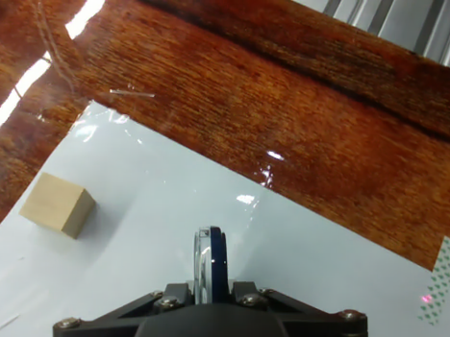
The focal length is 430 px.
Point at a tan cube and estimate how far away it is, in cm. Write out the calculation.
Pixel: (60, 203)
Edge pixels: (32, 190), (85, 219)
Span in the image = sqrt((85 - 32)^2 + (219 - 190)^2) = 60 px
Actual span ≈ 3.8 cm
Depth = focal length * actual span / span in the image = 430 * 3.8 / 60 = 27.2 cm
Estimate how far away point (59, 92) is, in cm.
33.5
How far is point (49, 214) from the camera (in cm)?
27.0
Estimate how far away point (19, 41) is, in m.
0.35
